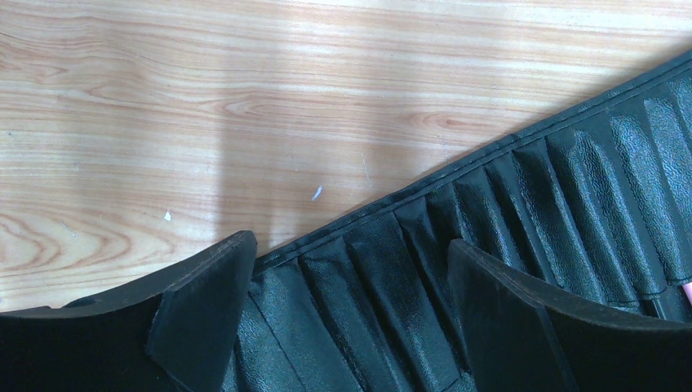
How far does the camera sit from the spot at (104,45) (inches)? 5.5 inches
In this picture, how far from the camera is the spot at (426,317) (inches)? 6.1 inches
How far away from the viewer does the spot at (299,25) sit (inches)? 5.6 inches
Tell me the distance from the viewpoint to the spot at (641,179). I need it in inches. 5.9 inches
